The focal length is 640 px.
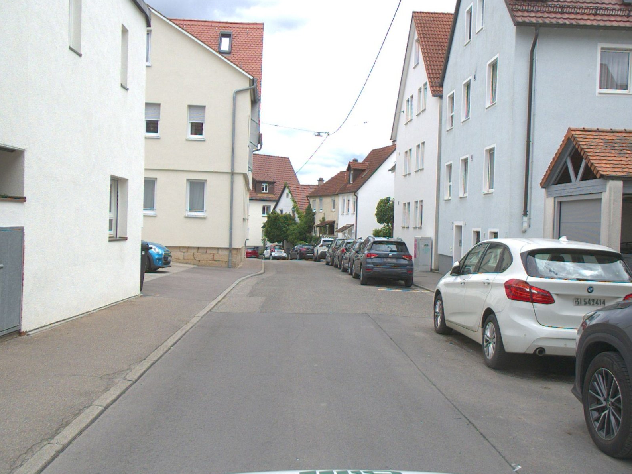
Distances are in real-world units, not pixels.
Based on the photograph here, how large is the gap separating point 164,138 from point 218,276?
7385mm

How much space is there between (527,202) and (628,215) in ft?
9.92

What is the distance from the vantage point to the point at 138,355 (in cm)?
775

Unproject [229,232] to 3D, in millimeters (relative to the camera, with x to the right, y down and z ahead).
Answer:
(-3601, -166, 26734)

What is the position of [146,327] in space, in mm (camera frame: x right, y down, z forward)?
(-2620, 1327, 9935)

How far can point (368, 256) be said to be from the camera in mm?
20933

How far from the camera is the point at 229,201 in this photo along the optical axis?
87.6ft

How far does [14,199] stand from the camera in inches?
326

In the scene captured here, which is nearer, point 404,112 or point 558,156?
point 558,156

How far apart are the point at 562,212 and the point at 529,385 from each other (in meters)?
10.1

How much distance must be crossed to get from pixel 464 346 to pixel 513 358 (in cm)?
174

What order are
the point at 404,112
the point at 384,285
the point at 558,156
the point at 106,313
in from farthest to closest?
the point at 404,112 > the point at 384,285 > the point at 558,156 > the point at 106,313

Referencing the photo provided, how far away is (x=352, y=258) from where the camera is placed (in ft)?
86.2

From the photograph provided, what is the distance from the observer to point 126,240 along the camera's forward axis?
12.7 metres

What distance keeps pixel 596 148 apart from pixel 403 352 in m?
8.35

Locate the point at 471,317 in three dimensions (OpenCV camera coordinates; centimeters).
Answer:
(215, 107, 893)

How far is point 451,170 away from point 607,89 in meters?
8.29

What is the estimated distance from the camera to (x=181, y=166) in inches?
1040

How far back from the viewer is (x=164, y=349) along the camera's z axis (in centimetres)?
832

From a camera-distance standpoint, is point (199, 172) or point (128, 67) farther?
point (199, 172)

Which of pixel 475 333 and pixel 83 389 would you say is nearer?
pixel 83 389

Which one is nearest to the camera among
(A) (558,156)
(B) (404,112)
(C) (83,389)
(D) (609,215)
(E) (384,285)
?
(C) (83,389)

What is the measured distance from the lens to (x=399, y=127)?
127 feet
